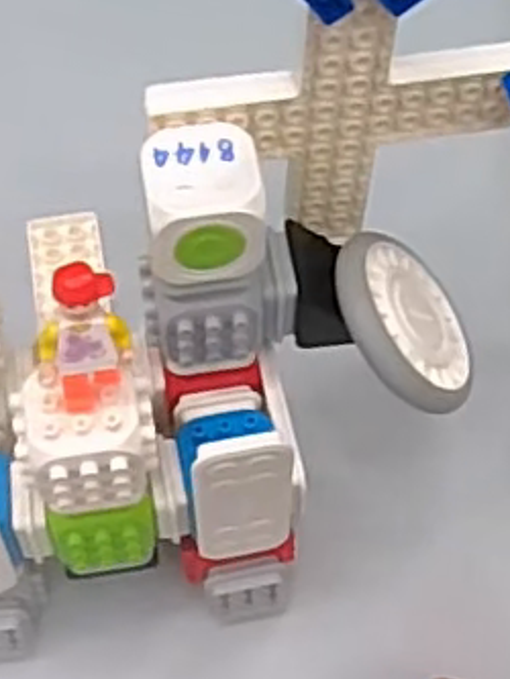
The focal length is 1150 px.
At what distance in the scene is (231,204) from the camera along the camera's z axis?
0.957ft

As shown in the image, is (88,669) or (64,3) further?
(64,3)

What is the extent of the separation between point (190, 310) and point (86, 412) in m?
0.046

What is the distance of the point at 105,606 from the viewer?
15.31 inches

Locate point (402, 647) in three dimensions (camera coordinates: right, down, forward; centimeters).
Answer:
(5.0, 10.4, 38.0)

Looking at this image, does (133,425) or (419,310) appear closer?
(133,425)

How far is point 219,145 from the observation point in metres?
0.300

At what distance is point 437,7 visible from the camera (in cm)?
57.6

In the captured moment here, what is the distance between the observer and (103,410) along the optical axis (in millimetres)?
299

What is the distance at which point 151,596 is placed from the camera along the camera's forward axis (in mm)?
392

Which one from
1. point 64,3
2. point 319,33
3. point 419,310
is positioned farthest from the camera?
point 64,3

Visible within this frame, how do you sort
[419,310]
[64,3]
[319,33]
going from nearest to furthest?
[319,33] < [419,310] < [64,3]

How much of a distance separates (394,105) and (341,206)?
0.141 feet

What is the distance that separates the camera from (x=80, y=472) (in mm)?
298

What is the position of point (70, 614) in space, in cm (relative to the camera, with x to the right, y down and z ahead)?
(-6.3, 9.5, 38.6)

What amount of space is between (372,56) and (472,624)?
195 millimetres

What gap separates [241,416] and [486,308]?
5.86 inches

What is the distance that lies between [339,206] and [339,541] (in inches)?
4.76

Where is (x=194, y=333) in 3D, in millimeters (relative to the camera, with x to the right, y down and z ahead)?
(-17, -1, 328)

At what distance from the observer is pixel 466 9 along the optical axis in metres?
0.576

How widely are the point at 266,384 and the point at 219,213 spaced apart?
0.083 meters

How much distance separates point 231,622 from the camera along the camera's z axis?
38.4 centimetres
